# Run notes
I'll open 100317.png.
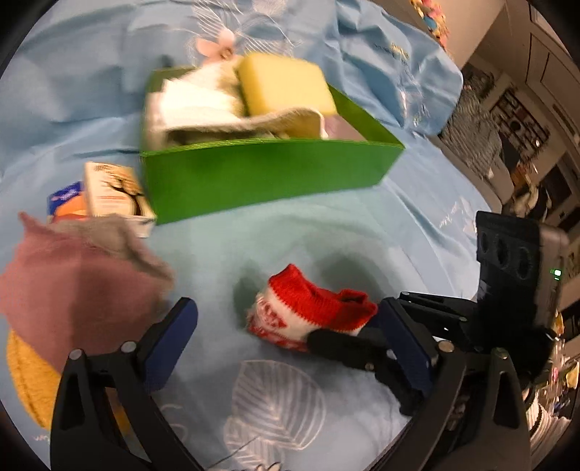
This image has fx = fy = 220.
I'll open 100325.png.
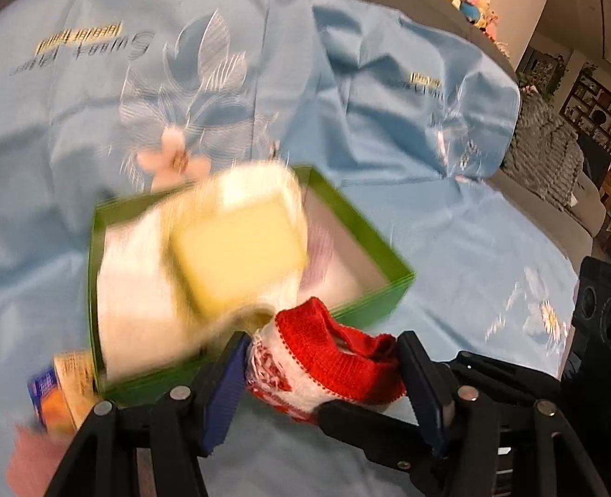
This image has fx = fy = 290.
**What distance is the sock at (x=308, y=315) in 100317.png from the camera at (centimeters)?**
I'd estimate 11.7 centimetres.

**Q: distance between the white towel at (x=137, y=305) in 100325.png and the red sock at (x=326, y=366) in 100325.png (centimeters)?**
Just about 14.2 centimetres.

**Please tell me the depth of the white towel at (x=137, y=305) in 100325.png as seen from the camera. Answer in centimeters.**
About 16.7 centimetres.

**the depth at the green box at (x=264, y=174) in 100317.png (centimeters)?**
Roughly 16.8 centimetres.

